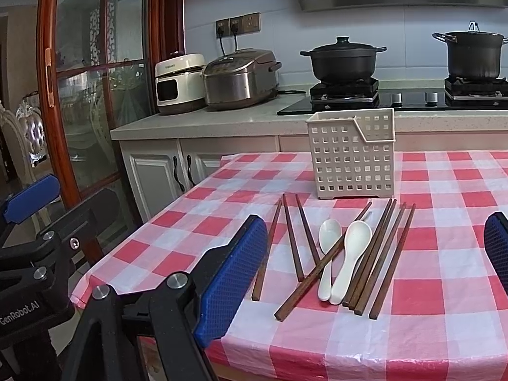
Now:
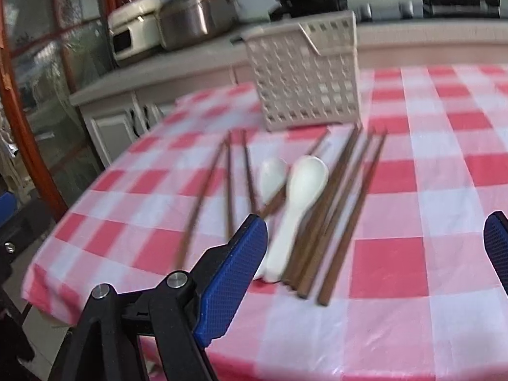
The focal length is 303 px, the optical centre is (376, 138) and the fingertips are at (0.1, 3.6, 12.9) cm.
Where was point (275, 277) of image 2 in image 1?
[338, 301]
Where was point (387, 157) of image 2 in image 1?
[415, 225]
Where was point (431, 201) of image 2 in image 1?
[447, 256]
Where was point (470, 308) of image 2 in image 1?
[472, 322]
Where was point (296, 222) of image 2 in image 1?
[352, 266]
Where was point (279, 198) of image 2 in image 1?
[338, 249]
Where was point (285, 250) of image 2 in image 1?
[345, 284]
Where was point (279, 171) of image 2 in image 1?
[335, 230]
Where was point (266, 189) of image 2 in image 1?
[324, 242]
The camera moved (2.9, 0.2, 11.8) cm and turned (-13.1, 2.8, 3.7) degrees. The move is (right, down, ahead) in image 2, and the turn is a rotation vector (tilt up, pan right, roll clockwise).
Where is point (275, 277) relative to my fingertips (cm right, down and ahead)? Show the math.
Same point in image 1: (338, 301)
Lens distortion: too large to triangulate
Depth ≈ 20.4 cm
Right of the camera ≈ -7.7 cm
Down from the camera ≈ 10.5 cm
Offset = (right, down, depth) − fingertips = (-7.7, 10.5, 20.4) − (0.1, 3.6, 12.9) = (-7.8, 6.9, 7.5) cm
Between the fingers? no
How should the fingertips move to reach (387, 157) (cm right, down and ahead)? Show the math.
Same point in image 1: (415, 225)
Lens distortion: too large to triangulate
Depth ≈ 34.5 cm
Right of the camera = (x − centre x) × depth ÷ focal length = (387 − 376) × 34.5 ÷ 303 = 1.3 cm
Down from the camera = (y − centre y) × depth ÷ focal length = (157 − 138) × 34.5 ÷ 303 = 2.2 cm
Offset = (right, down, depth) − fingertips = (1.3, 2.2, 34.5) − (0.1, 3.6, 12.9) = (1.2, -1.4, 21.6) cm
Between the fingers? no
